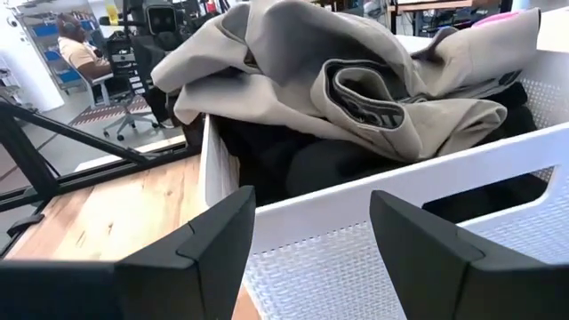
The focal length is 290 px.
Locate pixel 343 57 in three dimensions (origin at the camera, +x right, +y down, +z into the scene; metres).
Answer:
(0.056, -0.099, 0.277)

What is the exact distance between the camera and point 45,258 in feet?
1.593

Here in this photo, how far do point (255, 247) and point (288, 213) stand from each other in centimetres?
2.4

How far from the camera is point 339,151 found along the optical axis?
21.0cm

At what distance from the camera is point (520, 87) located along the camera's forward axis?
0.867ft

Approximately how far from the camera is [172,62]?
266 mm

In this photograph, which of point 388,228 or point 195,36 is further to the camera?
point 195,36

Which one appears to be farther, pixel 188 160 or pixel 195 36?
pixel 188 160

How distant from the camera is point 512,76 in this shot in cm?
26.4

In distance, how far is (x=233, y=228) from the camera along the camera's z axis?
8.1cm

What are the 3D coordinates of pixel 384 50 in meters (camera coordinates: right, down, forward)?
(0.092, -0.102, 0.267)

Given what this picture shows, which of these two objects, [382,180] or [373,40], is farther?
[373,40]

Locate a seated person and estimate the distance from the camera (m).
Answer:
[76, 53], 3.160 m

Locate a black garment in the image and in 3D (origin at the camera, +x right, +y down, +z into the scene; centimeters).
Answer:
(293, 160), at (0.7, 0.0, 23.2)

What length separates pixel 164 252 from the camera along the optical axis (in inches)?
2.40

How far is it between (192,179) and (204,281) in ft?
2.005

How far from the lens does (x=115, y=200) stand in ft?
2.042

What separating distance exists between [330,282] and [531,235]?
4.94 inches
